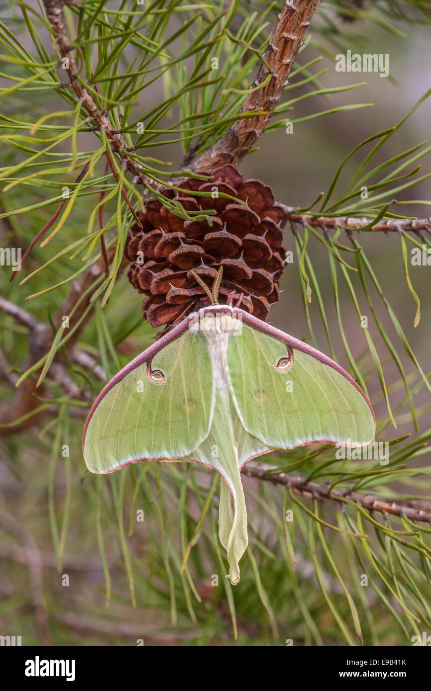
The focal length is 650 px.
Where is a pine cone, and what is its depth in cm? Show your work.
Location: (209, 248)
Edge pixels: (131, 283), (285, 214)
Apparent size = √((285 - 131)² + (283 - 214)²) = 169 px
Physical size ≈ 5.4 cm
Depth = focal length × physical size / apparent size = 650 × 5.4 / 169 = 20.8 cm
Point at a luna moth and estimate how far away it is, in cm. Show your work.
Location: (223, 405)
Edge pixels: (85, 424), (362, 391)
Apparent size = √((362 - 85)² + (424 - 391)²) = 279 px
Physical size ≈ 9.0 cm
Depth = focal length × physical size / apparent size = 650 × 9.0 / 279 = 21.0 cm
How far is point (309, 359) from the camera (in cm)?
20.6
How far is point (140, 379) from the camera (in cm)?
21.0
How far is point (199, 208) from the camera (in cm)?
20.3
